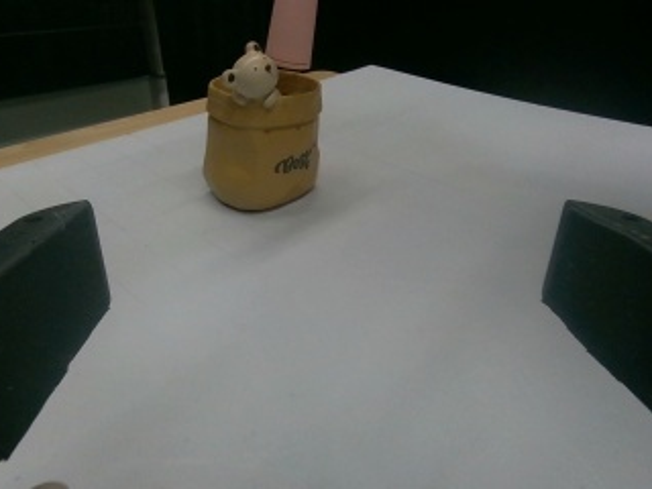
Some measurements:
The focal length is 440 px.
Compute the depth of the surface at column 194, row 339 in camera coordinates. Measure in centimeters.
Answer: 21 centimeters.
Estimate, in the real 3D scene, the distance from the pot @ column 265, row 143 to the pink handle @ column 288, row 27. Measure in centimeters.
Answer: 8 centimeters.
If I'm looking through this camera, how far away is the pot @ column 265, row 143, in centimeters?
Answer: 28 centimeters.
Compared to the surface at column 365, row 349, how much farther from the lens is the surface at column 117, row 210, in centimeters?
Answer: 9 centimeters.
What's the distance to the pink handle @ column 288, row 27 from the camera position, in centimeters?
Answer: 29 centimeters.
